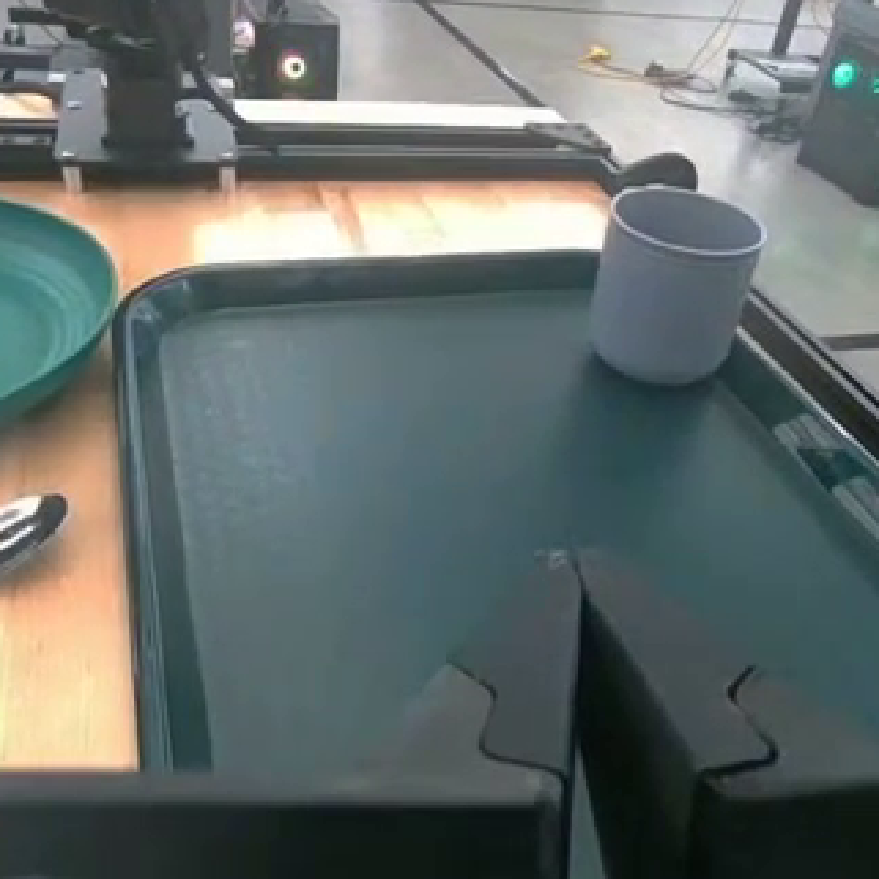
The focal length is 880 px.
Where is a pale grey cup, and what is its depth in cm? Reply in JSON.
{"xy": [683, 261], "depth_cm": 46.6}
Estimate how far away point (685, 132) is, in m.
3.711
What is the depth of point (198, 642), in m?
0.330
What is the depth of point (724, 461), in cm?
46.1
